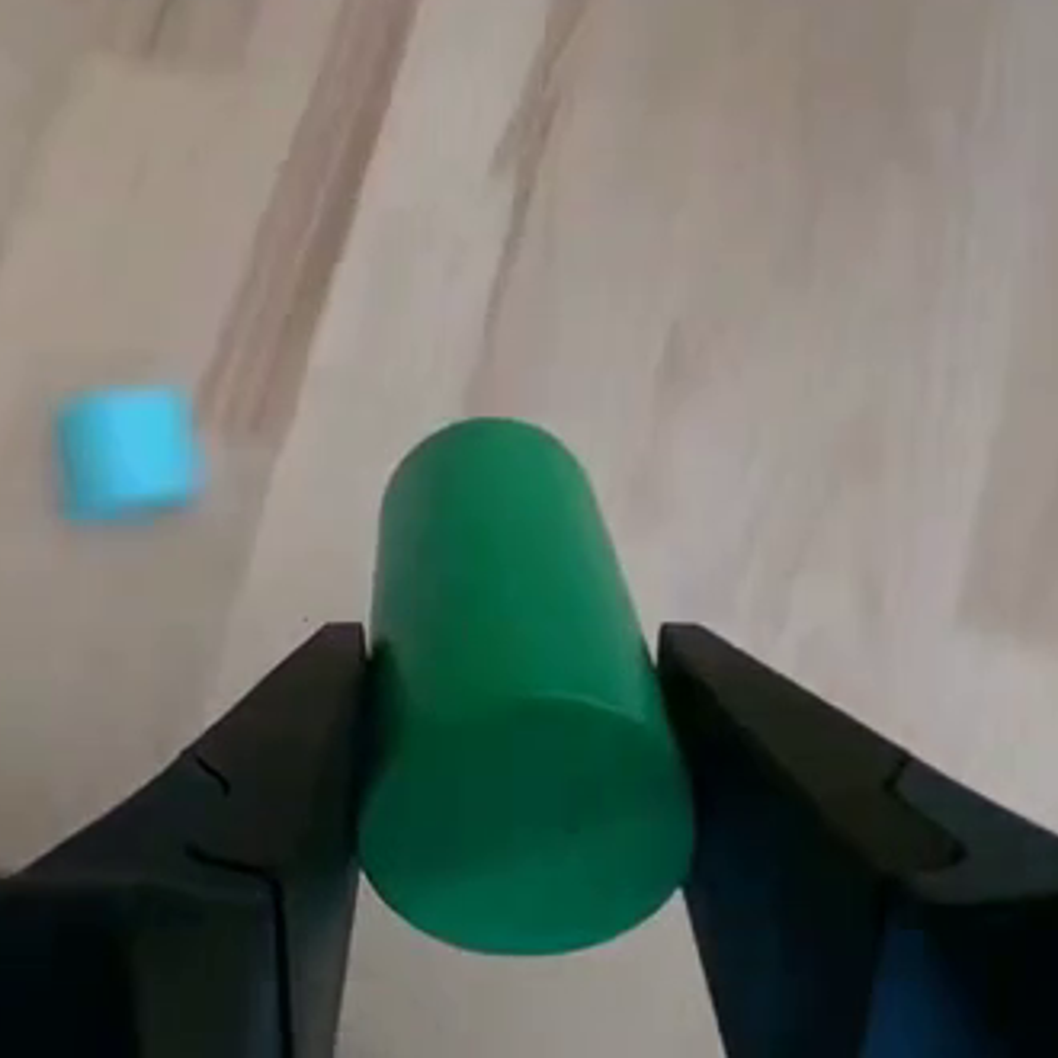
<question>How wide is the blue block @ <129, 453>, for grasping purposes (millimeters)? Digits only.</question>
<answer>34</answer>
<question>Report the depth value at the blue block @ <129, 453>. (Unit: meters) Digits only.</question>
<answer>0.265</answer>
